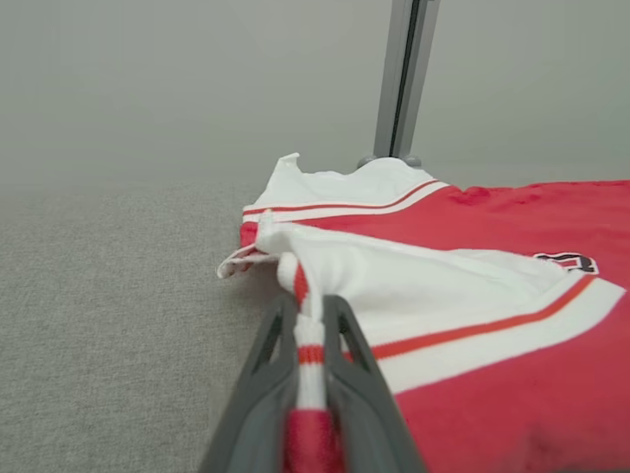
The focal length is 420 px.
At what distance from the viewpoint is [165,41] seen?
59.7cm

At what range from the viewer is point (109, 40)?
585mm

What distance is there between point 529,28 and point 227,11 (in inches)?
17.57

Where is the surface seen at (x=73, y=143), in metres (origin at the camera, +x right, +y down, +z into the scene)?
(-0.362, -0.138, 0.653)

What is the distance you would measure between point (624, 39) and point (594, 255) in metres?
0.64

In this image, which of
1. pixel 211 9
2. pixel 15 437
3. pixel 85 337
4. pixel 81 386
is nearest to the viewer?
pixel 15 437

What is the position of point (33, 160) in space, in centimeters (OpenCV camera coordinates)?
(-42.8, -11.5, 65.6)

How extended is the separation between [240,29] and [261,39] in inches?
1.19

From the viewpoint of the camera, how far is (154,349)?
0.653 feet

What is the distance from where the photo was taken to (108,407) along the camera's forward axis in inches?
6.80

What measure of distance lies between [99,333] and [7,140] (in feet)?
1.90

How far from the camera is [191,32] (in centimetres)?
59.6

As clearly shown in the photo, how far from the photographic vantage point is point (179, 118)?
0.66 m

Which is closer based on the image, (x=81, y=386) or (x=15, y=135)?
(x=81, y=386)

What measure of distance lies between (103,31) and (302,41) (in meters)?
0.26

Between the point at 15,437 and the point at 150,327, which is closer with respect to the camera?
the point at 15,437

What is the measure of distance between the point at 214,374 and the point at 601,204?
29.9 centimetres

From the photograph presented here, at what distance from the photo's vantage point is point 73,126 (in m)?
0.64

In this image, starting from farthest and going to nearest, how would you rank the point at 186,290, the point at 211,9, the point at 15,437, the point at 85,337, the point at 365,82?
1. the point at 365,82
2. the point at 211,9
3. the point at 186,290
4. the point at 85,337
5. the point at 15,437

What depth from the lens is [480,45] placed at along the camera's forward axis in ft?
2.18

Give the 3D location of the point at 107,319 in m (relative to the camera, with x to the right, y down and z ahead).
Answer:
(-0.107, 0.043, 0.217)

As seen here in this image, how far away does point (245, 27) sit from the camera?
0.60m

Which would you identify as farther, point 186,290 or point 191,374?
point 186,290
